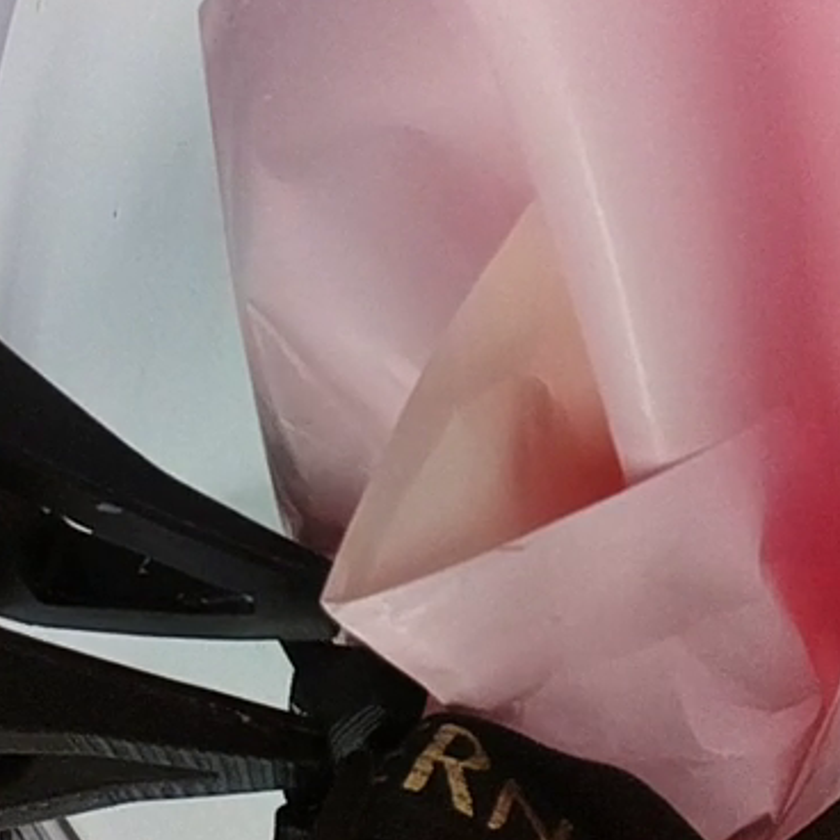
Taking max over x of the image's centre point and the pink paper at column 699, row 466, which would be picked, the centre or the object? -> The object
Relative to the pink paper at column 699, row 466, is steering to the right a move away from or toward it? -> Toward
